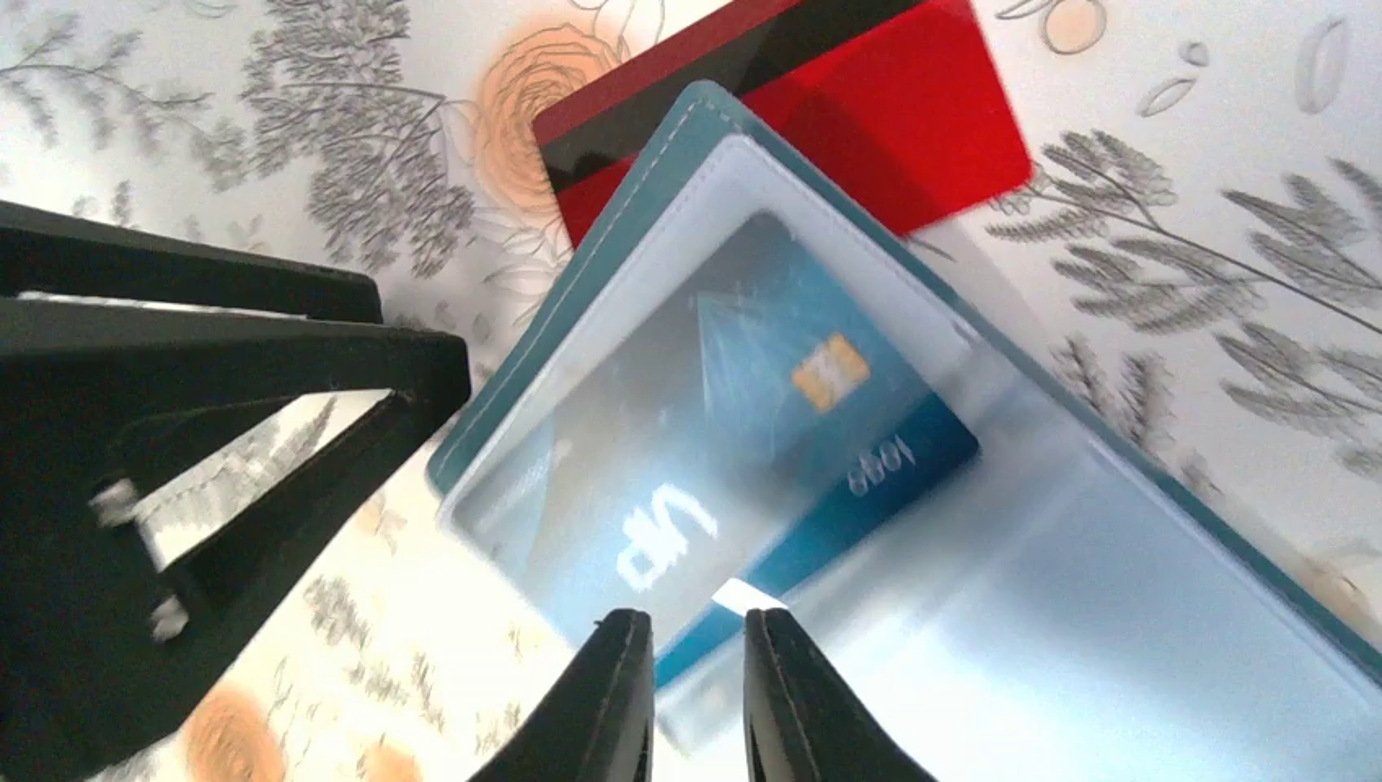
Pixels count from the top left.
### is the blue VIP card at (755, 430) more than 0.96 inches across
(Y/N)
Y

### Judging by the image, which way, down or up, should the blue VIP card at (755, 430) go to reach the red card at (866, 77)?
up

